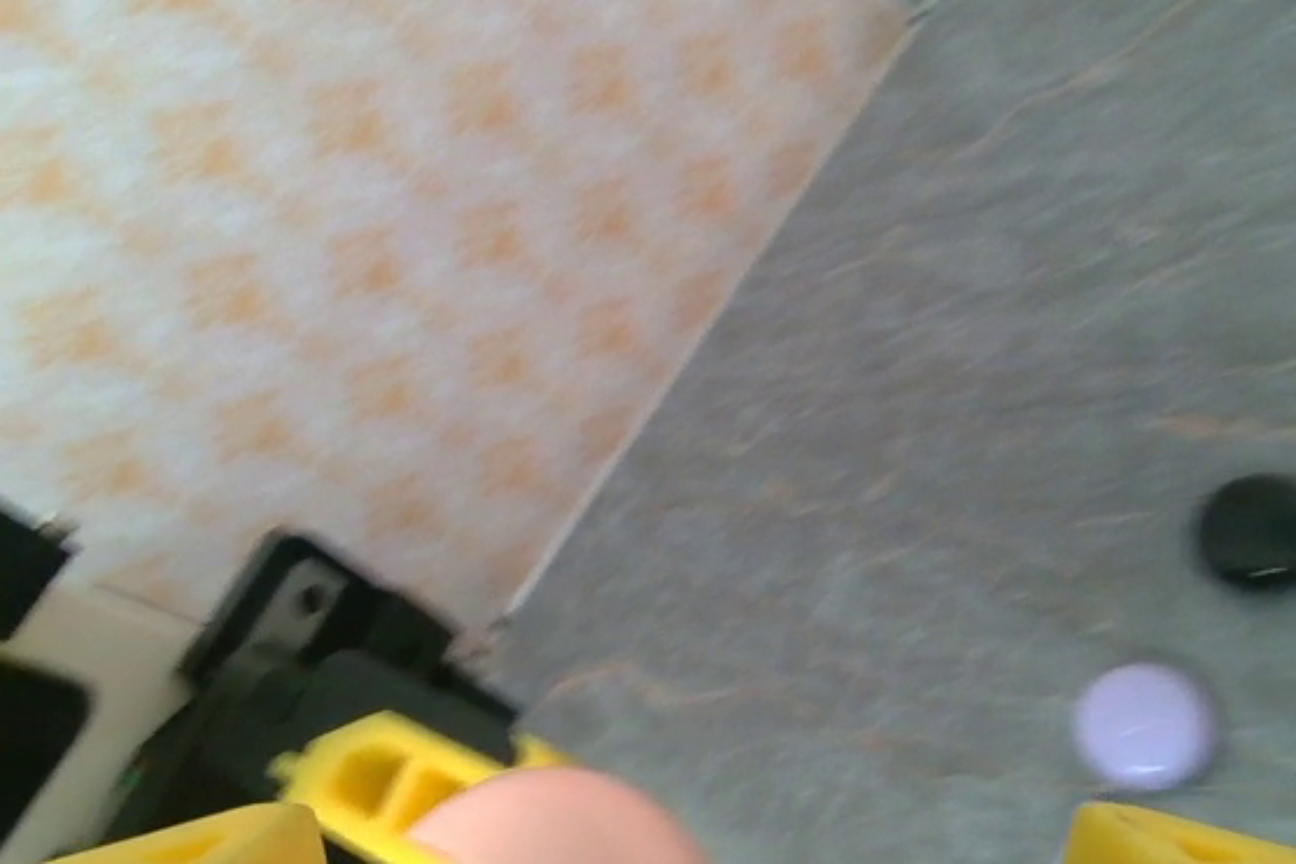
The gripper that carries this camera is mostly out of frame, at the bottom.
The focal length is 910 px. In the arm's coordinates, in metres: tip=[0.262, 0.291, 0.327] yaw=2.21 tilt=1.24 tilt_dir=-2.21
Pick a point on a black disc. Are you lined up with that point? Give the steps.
Black disc: pixel (1264, 527)
Where the gripper would land if it went straight down: below the picture
Gap right in the picture ~ 0.051 m
Gap up in the picture ~ 0.180 m
Picture right, in the arm's axes = (cos(yaw), sin(yaw)) = (cos(2.21), sin(2.21)) = (-0.597, 0.803)
Picture up, in the arm's axes = (-sin(yaw), cos(yaw)) = (-0.803, -0.597)
Move = gap right * picture right + gap up * picture up = 0.051 * (-0.597, 0.803) + 0.180 * (-0.803, -0.597) = (-0.175, -0.067) m
Goal = tip + move = (0.262, 0.291) + (-0.175, -0.067) = (0.087, 0.224) m
Length of the move = sqrt((-0.175)**2 + (-0.067)**2) = 0.187 m
Lined up (within 0.02 m)? 0.187 >= 0.02, so no
